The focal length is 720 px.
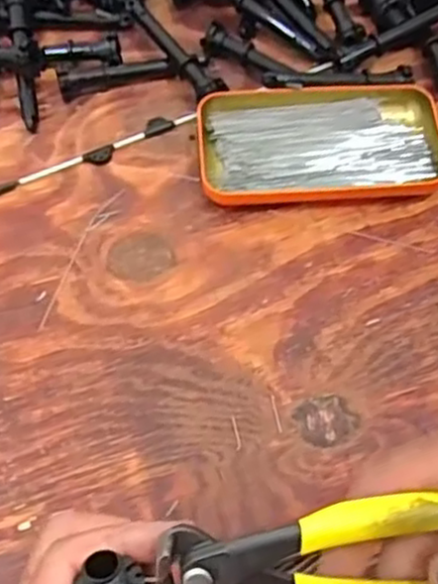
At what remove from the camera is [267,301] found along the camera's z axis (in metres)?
0.397

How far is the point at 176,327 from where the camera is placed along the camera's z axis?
0.391 meters

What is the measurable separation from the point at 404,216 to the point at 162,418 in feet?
0.613

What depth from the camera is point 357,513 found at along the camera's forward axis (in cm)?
24.3

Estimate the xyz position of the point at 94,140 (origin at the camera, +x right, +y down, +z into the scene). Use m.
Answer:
(-0.075, -0.092, 0.455)

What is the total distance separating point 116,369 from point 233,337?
6.3cm

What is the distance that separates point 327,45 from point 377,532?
0.346 m

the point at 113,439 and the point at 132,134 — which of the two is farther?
the point at 132,134

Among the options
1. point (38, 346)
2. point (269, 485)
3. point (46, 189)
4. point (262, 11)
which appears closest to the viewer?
point (269, 485)

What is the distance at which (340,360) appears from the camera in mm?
379

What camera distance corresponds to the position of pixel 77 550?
24.9cm

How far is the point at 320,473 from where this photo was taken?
350 mm

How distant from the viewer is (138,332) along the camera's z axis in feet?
1.276

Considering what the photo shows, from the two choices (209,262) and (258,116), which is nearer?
(209,262)

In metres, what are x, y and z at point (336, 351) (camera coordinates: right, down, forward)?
(0.063, 0.032, 0.382)

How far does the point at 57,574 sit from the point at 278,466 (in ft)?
0.448

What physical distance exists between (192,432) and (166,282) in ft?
0.291

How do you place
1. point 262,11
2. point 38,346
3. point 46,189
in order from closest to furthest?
1. point 38,346
2. point 46,189
3. point 262,11

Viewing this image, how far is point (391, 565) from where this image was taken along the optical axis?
0.270 meters

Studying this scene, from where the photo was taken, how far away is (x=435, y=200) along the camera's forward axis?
16.92 inches

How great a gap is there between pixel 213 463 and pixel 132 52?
286 mm

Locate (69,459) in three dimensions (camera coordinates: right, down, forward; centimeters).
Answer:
(-7.3, 8.2, 35.7)
